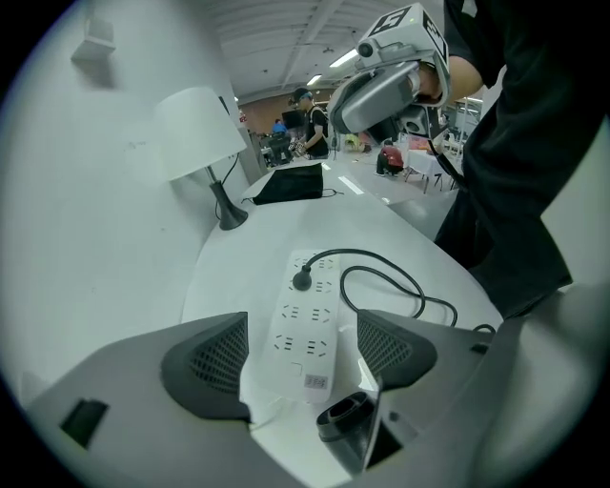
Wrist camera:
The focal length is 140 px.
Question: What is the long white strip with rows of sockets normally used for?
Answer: Powering several electrical devices

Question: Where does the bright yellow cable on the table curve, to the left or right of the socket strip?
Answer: The cable is black, not yellow, and it curves to the right.

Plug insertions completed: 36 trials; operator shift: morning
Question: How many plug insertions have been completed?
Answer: 36 trials of plug insertion have been completed.

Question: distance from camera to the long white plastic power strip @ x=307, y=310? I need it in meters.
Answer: 0.193 metres

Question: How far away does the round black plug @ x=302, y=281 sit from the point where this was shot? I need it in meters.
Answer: 0.203 metres

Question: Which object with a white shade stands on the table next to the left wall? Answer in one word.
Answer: Lamp

